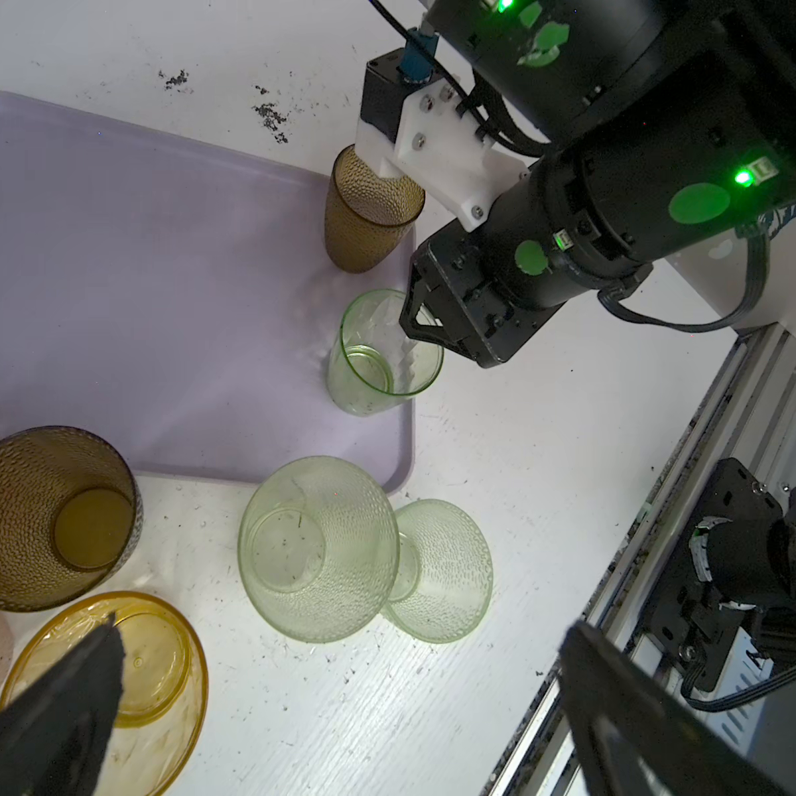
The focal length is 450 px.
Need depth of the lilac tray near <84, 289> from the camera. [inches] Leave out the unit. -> 13.2
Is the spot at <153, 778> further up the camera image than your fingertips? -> no
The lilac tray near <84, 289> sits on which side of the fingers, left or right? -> left
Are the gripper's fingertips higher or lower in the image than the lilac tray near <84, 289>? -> lower
